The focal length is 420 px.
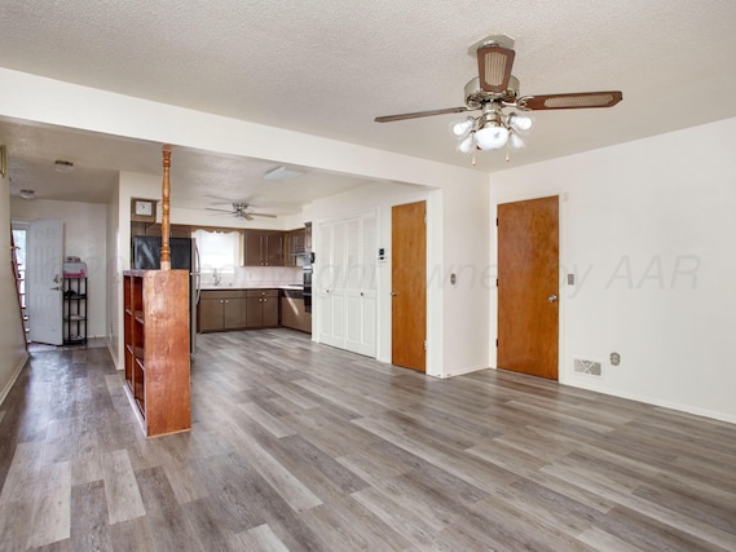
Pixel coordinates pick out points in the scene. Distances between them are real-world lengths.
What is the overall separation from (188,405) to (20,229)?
19.0 ft

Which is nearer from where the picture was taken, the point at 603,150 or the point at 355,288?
the point at 603,150

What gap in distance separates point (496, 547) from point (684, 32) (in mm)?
2648

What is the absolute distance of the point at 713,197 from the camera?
11.3ft

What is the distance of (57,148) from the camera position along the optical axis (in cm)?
410

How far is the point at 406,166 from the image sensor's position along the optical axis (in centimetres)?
443

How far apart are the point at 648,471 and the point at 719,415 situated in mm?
1439

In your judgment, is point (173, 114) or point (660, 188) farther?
point (660, 188)

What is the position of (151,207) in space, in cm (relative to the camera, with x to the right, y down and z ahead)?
(-280, -89, 549)

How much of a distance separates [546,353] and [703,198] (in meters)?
2.06

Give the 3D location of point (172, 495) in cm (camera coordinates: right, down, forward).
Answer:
(-105, 118, 227)

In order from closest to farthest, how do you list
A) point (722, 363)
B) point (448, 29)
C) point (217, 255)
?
point (448, 29) → point (722, 363) → point (217, 255)

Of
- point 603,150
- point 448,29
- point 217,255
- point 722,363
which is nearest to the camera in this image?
point 448,29

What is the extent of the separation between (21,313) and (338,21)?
5801 millimetres

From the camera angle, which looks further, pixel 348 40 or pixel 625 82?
pixel 625 82

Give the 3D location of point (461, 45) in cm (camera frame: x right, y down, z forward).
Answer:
(50, -123, 225)

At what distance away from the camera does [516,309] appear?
16.2 ft

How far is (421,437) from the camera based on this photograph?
3.06 metres

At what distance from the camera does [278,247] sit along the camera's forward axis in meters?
9.18

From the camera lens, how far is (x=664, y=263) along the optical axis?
373 centimetres

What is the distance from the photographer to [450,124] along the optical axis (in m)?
3.46

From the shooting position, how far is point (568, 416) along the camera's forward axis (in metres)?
3.48

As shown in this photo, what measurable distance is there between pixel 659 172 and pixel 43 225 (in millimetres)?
8323
